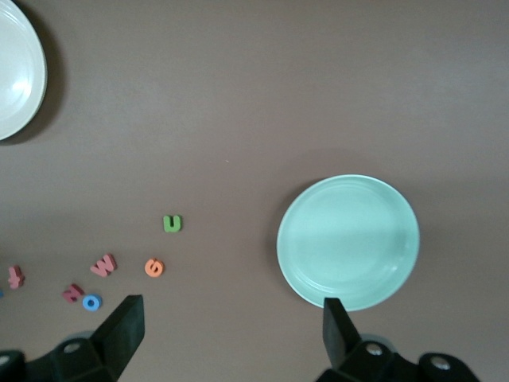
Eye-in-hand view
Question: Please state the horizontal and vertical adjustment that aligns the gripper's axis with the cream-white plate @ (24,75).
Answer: 11.6in left, 7.3in up

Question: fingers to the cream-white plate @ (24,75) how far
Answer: 17.3in

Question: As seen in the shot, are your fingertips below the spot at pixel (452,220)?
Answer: yes

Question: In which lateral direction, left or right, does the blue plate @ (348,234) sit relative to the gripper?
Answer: right

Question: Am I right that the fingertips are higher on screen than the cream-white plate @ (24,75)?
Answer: no

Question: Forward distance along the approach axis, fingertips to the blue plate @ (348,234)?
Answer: 10.9in

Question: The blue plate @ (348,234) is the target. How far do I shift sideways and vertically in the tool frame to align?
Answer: 5.8in right, 1.3in down

